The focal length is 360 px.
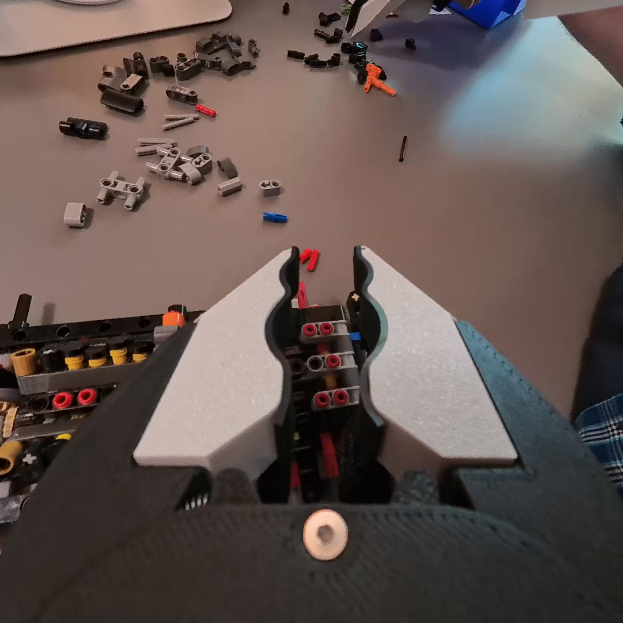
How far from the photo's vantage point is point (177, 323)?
143 millimetres

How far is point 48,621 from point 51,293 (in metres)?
0.184

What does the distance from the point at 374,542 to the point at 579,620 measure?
2.4 centimetres

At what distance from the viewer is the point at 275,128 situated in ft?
0.909

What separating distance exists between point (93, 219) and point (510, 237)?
29.3cm

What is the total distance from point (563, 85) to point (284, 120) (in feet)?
1.223

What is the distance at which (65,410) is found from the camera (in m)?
0.144

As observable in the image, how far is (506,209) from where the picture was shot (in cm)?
28.5

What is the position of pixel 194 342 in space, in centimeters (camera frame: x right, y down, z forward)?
(-2.9, 0.7, 8.9)

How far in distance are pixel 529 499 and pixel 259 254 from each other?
7.54 inches

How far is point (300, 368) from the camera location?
158mm

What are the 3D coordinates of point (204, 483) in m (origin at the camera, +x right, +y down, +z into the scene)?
(-0.019, 0.030, 0.066)

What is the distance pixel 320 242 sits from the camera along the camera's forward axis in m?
0.236

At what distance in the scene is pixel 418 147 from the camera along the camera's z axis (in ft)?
0.983

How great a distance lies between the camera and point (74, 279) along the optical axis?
0.196m

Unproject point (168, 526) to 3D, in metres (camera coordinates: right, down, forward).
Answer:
(-0.020, 0.030, 0.053)

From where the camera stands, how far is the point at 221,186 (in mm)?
232

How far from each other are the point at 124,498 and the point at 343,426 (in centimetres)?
10.3
